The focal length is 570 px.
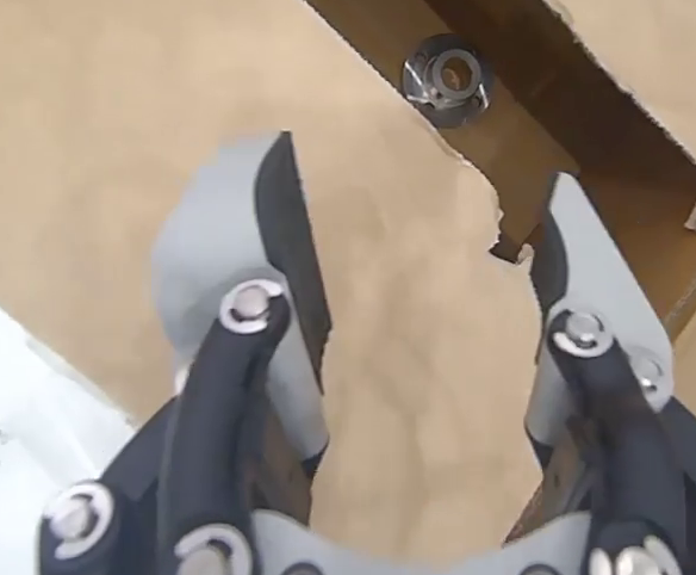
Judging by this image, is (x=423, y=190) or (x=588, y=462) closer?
(x=588, y=462)

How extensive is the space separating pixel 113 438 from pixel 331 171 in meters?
0.225

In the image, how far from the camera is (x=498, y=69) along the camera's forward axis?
32.5 cm

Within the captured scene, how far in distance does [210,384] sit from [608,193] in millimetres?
269

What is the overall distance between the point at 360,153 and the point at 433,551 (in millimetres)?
125

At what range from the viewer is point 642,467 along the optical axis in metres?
0.072

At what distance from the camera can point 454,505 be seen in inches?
7.44

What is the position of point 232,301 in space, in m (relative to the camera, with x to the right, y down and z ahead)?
(-0.018, 0.002, 0.095)

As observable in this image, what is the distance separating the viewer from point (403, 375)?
18.3 cm

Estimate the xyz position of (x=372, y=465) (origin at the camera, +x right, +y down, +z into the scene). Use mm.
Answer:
(8, 53, 183)

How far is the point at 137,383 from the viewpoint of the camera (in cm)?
16.3

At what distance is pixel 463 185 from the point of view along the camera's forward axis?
0.182 meters

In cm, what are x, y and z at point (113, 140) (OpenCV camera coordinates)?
(-6.3, -4.0, 15.7)

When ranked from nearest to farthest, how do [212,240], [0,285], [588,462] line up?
1. [588,462]
2. [212,240]
3. [0,285]

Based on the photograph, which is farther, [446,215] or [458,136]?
[458,136]

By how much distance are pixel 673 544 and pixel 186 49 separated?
0.160m

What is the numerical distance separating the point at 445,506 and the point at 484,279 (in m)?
0.072

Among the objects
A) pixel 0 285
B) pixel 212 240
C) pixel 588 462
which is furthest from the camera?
pixel 0 285

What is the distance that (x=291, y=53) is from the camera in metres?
0.166

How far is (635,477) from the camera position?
7.1 cm

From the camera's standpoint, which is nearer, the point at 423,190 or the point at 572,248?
the point at 572,248

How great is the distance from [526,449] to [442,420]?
32mm

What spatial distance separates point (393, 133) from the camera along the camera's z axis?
0.574ft
